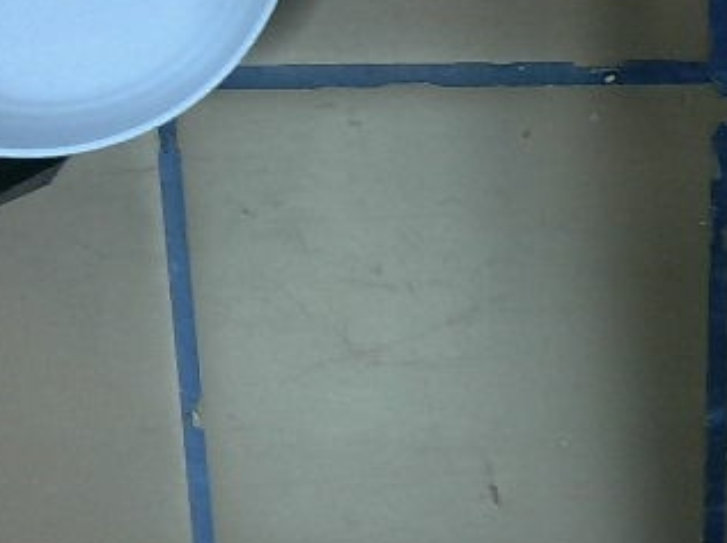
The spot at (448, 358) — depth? 19.0 inches
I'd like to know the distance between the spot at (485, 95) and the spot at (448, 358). 4.7 inches
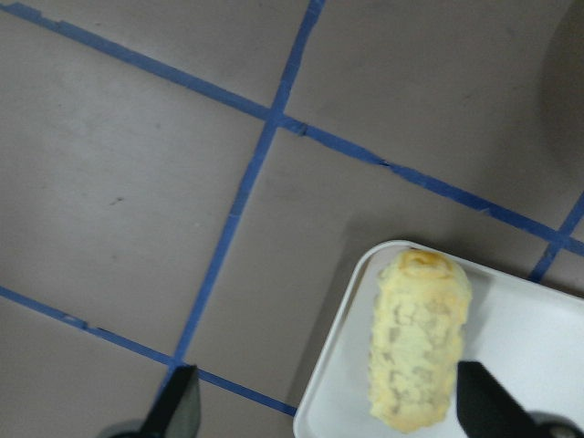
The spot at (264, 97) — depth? 12.3 inches
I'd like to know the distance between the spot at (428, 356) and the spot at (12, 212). 14.0 inches
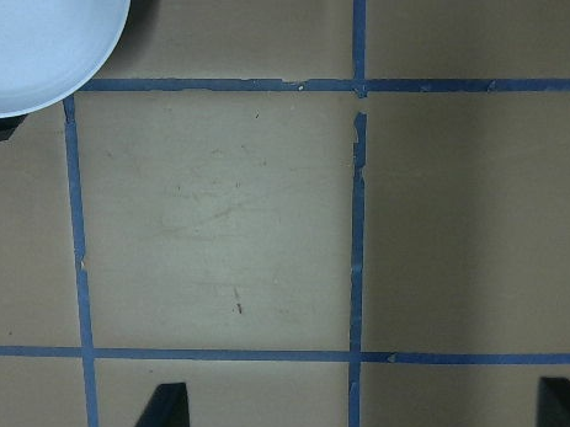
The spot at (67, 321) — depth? 20.7 inches
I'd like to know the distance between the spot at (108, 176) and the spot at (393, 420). 13.1 inches
